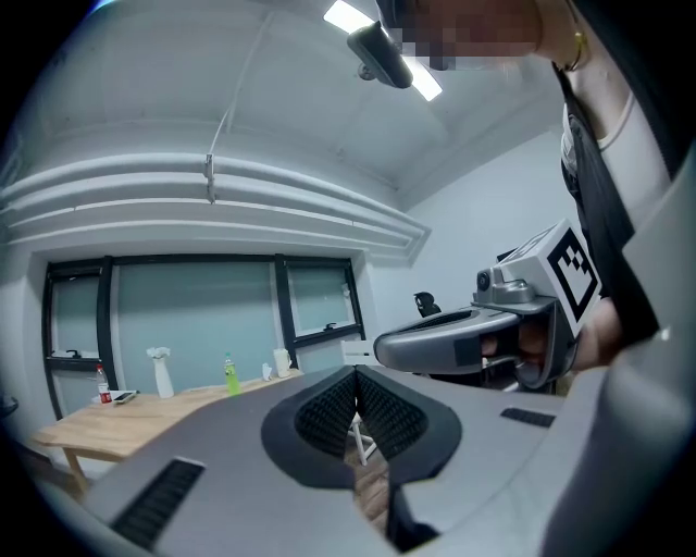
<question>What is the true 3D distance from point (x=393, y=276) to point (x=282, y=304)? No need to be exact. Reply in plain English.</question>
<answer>Around 1.4 meters, point to point.</answer>
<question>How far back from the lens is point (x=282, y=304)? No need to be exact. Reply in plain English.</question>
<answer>It's about 1.4 meters away.</answer>
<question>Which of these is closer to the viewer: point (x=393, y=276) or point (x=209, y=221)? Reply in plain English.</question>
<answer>It looks like point (x=209, y=221) is nearer.</answer>
